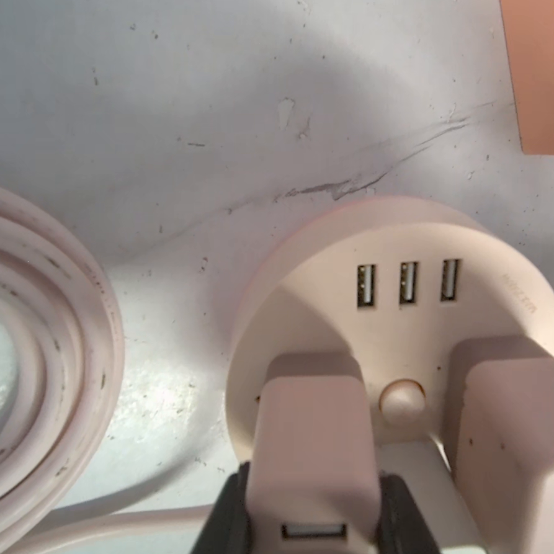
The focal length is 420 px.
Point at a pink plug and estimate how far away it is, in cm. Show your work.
Location: (310, 462)
Edge pixels: (245, 495), (380, 495)
Apparent span = 380 − 245 = 135 px
Physical span ≈ 2.2 cm
Distance from the camera = focal length × physical span / apparent span = 420 × 2.2 / 135 = 6.8 cm
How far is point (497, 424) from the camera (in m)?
0.097
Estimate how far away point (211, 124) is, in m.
0.142
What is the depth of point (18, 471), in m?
0.120
